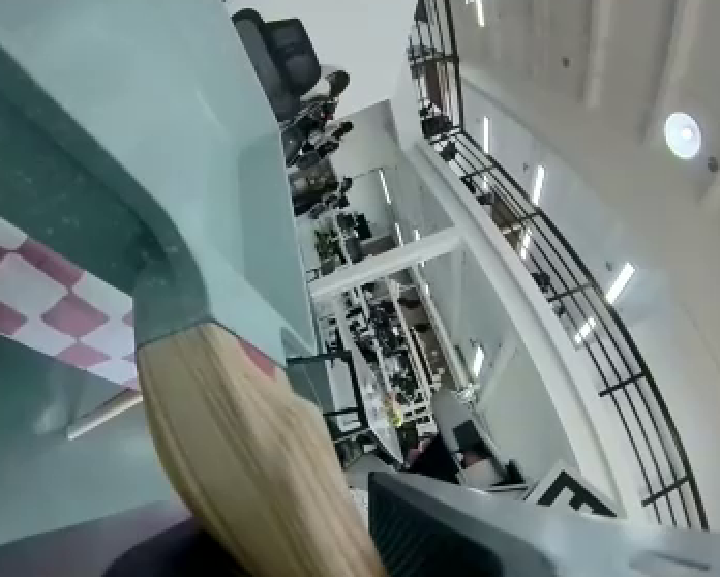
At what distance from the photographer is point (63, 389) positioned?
0.736m

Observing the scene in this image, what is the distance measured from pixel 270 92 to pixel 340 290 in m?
3.557

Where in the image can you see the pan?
[118, 98]

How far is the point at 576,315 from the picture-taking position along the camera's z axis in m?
3.798

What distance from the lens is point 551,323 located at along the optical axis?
343.5 cm

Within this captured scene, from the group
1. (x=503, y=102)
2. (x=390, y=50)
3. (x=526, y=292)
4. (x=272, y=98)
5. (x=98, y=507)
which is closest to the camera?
(x=98, y=507)

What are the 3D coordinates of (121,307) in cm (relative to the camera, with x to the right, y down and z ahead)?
(-29.9, 1.6, 32.9)

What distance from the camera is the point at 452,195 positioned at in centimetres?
498.4

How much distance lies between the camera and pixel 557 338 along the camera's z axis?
3328 millimetres

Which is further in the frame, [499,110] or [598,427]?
[499,110]

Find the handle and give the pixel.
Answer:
(276,511)

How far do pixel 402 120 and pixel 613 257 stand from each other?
482.0 centimetres

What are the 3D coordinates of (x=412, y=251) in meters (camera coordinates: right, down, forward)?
(0.764, -0.546, 4.552)

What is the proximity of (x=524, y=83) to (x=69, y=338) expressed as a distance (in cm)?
879.2

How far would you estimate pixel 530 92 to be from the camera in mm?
6192

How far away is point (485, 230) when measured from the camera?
14.233ft

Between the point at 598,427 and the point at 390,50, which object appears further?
the point at 390,50

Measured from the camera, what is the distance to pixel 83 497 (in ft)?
2.097

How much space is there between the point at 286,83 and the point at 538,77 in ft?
25.189
